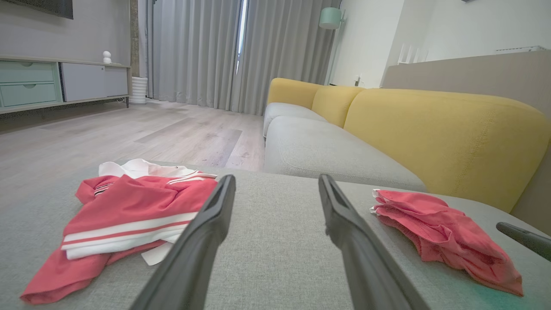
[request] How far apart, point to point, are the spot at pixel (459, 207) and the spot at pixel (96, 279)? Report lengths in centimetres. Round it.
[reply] 67
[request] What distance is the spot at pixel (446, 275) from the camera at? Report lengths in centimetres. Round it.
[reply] 26
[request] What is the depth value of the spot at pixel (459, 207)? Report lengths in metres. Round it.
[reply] 0.48
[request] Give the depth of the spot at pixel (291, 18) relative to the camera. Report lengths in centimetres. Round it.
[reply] 332
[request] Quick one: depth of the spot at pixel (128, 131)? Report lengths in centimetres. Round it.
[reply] 178
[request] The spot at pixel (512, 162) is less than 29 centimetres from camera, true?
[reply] No.
